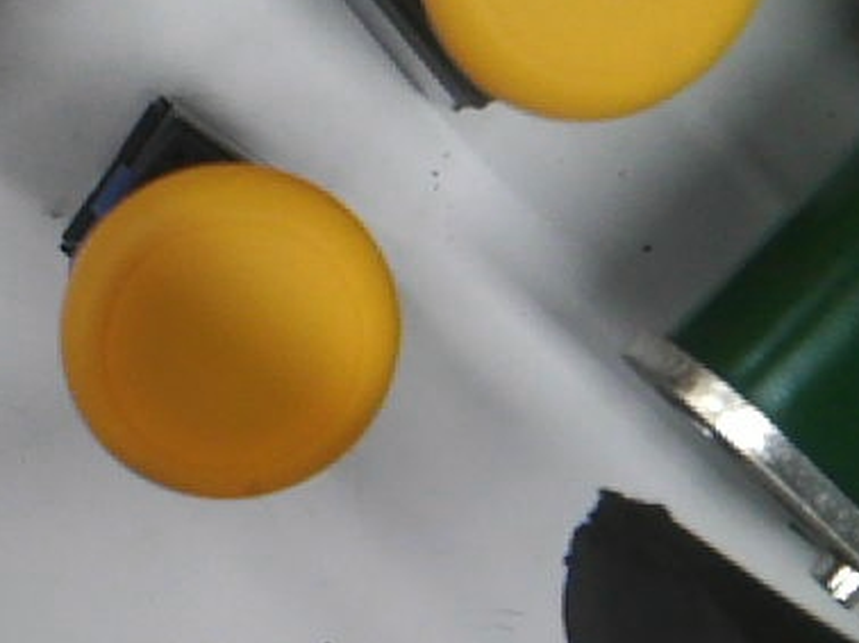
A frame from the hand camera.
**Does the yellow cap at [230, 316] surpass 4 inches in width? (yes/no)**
no

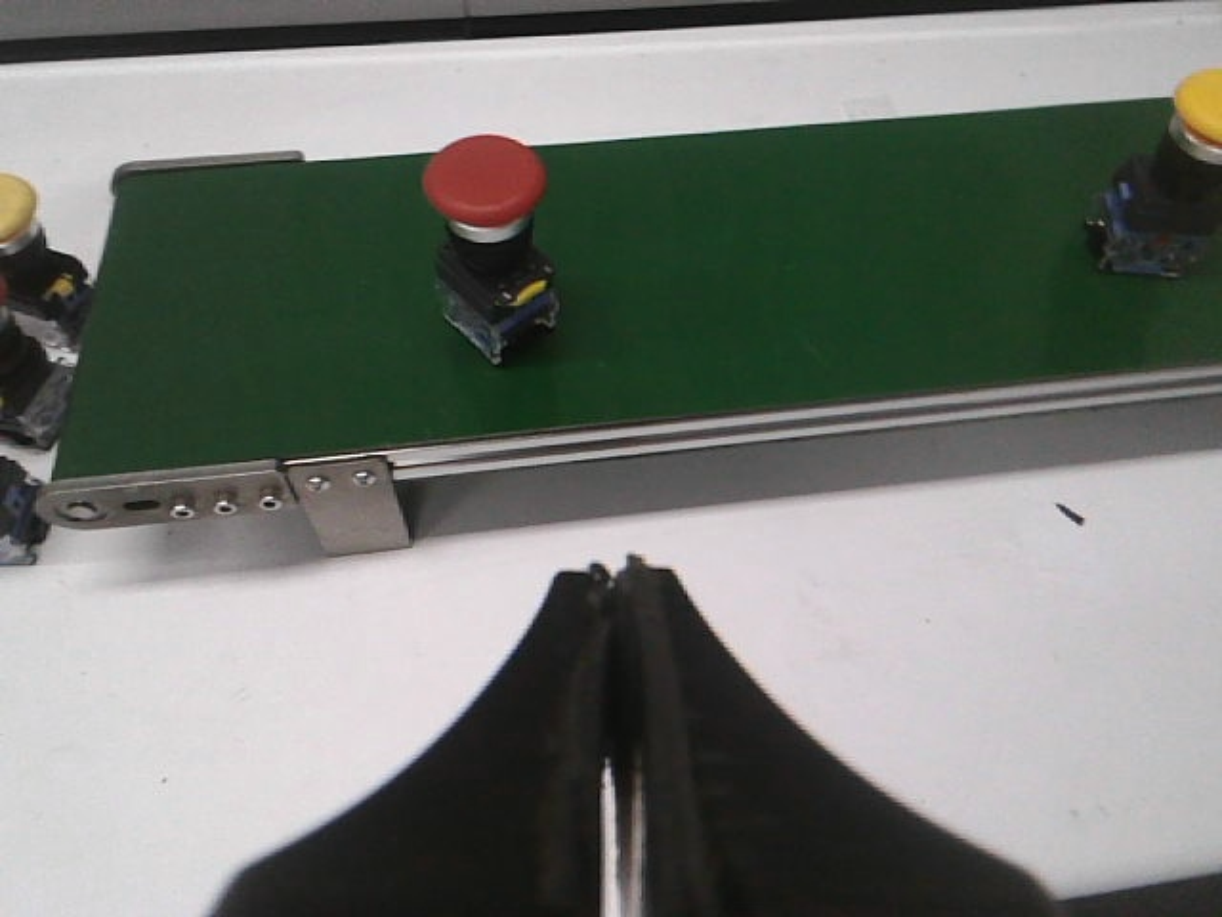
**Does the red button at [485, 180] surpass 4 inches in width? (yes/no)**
no

